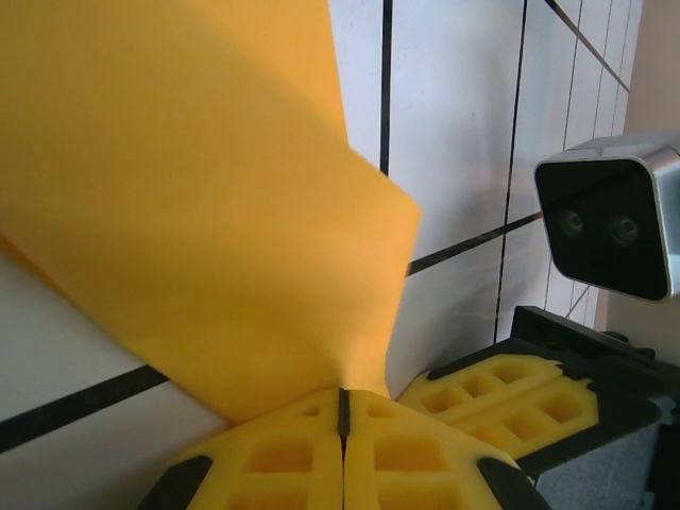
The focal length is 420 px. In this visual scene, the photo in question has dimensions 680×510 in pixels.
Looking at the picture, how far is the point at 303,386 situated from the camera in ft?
0.273

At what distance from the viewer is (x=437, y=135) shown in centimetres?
12.3

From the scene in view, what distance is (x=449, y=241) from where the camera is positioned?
0.464 ft

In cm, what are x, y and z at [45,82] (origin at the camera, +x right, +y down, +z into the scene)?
(-3.1, -1.9, 4.4)

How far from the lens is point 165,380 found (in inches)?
2.58

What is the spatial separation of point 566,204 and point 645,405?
61mm

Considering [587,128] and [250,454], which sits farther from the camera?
[587,128]

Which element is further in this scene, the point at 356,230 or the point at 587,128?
the point at 587,128

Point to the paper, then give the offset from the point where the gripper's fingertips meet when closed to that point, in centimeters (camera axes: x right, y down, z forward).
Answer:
(213, 213), offset (-1.9, -4.1, -3.3)

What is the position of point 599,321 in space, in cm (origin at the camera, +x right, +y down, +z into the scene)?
(34.1, 8.3, 54.3)

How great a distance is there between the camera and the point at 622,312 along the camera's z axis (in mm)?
145

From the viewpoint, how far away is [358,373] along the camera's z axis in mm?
94

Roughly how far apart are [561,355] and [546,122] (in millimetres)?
134

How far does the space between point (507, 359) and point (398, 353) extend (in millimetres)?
38

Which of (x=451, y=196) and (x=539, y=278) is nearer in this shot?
(x=451, y=196)

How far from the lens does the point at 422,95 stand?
0.113 metres

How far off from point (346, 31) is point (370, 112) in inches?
0.69

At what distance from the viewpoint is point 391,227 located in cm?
9.1
